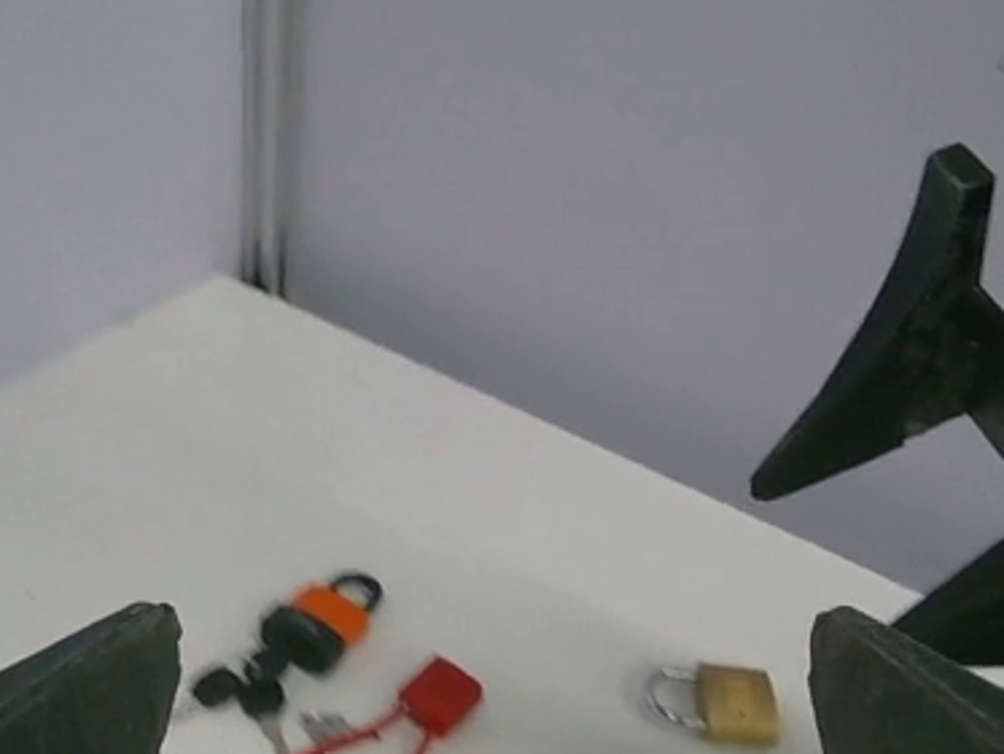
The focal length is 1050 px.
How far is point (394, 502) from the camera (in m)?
0.67
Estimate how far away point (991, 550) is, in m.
0.28
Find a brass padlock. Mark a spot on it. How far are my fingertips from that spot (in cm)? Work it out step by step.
Where the fingertips would meet: at (488, 628), depth ≈ 14.9 cm
Brass padlock: at (733, 696), depth ≈ 56.3 cm
Ahead = object depth - fingertip depth = 56.3 - 14.9 = 41.4 cm
Right of the fingertips ≈ 12.1 cm
Down from the fingertips ≈ 8.8 cm
Distance = sqrt(ahead^2 + right^2 + down^2) = sqrt(41.4^2 + 12.1^2 + 8.8^2) = 44.0 cm
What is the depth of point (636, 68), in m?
0.66
